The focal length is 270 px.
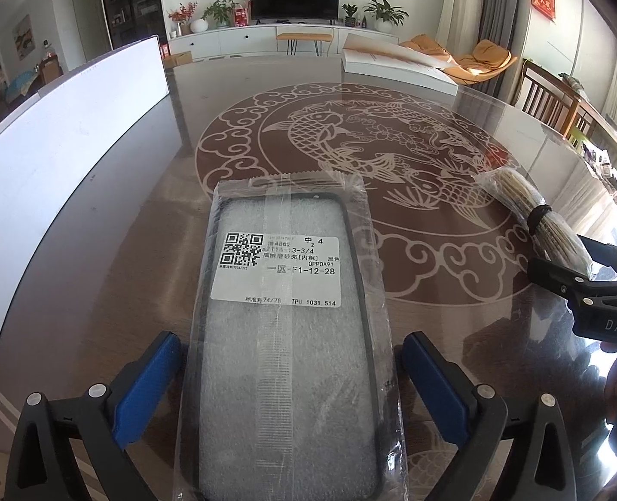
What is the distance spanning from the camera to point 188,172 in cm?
18.5

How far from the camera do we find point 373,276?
0.126m

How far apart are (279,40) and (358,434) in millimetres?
2914

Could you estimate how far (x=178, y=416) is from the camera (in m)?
0.089

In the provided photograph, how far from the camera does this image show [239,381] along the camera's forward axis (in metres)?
0.091

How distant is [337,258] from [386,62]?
429 millimetres

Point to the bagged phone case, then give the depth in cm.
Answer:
(287, 348), 10.0 cm

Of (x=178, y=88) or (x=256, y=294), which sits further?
(x=178, y=88)

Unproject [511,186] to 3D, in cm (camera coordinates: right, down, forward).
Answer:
(17.4, -5.6, 17.2)

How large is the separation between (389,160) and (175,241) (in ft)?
0.568

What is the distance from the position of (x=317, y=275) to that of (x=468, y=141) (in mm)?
267

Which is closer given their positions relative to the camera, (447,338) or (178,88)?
(447,338)

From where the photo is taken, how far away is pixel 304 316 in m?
0.109

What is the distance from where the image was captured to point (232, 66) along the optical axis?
38.6 centimetres

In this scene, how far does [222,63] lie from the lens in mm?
411

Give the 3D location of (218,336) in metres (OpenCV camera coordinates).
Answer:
(-0.037, 0.036, 0.102)

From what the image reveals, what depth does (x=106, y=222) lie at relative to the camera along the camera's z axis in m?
0.153

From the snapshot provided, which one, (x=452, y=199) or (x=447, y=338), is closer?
(x=447, y=338)
